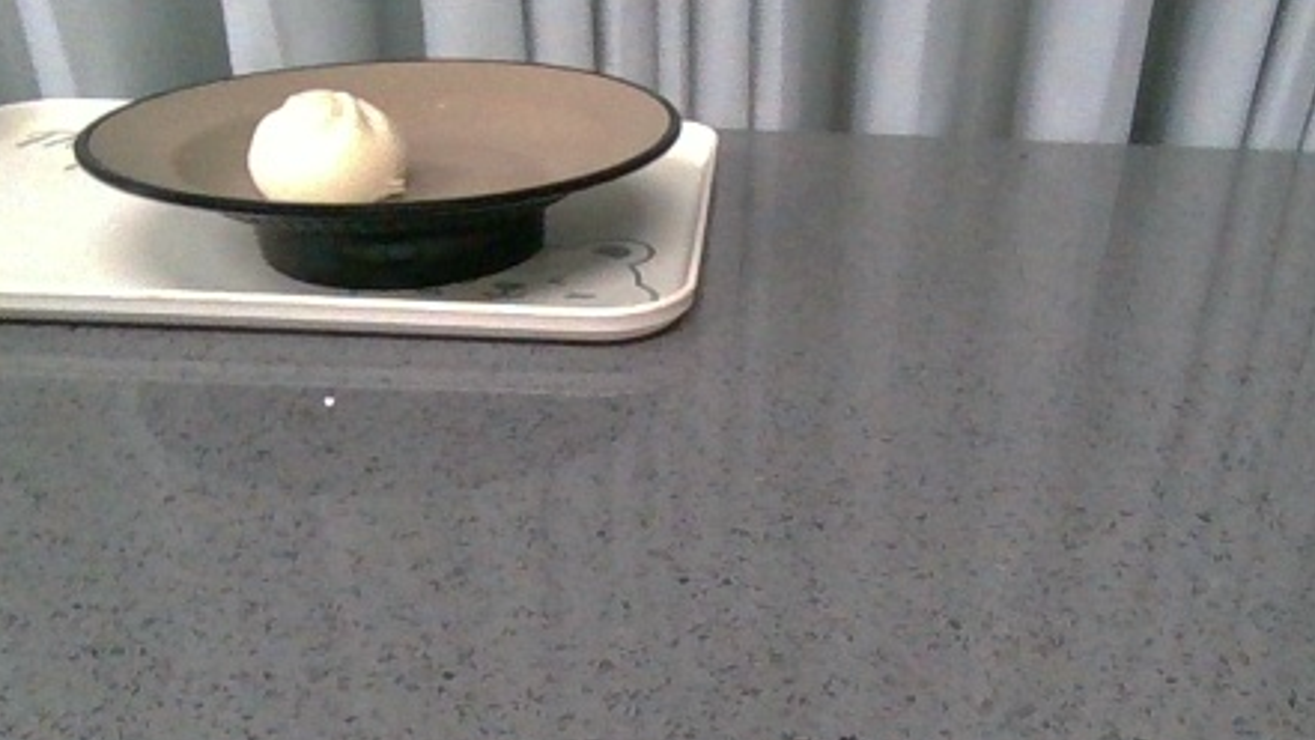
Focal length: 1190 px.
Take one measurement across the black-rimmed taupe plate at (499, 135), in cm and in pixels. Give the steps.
True size ≈ 17.5 cm
Edge pixels: (119, 187), (643, 164)
Size in the image = sqrt((643 - 119)^2 + (187 - 164)^2) = 525 px
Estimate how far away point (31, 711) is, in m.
0.245
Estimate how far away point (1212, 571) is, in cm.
30.0
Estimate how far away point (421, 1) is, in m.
0.666
